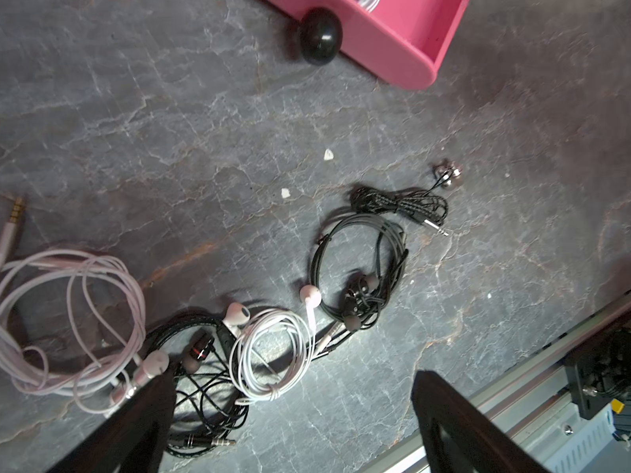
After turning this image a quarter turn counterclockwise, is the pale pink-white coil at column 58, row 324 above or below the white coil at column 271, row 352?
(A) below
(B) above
(A) below
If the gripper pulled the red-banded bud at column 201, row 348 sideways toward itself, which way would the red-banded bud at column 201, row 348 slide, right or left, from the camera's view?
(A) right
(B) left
(A) right
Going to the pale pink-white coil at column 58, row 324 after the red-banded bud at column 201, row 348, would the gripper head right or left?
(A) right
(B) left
(B) left
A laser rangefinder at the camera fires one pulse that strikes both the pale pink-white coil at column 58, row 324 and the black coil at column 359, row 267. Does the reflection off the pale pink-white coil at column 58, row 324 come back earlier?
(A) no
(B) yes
(B) yes
